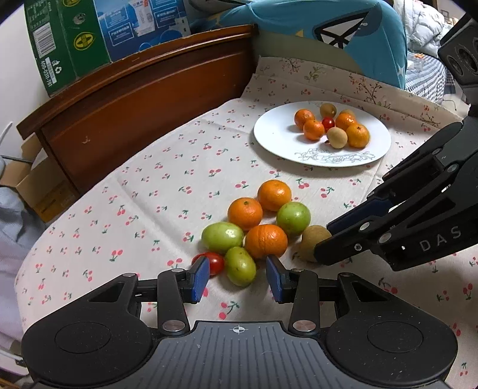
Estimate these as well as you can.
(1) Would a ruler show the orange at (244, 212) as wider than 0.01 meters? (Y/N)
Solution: Y.
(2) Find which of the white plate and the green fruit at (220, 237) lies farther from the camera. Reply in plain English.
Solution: The more distant is the white plate.
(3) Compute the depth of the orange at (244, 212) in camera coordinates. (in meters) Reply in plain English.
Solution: It's 0.192 meters away.
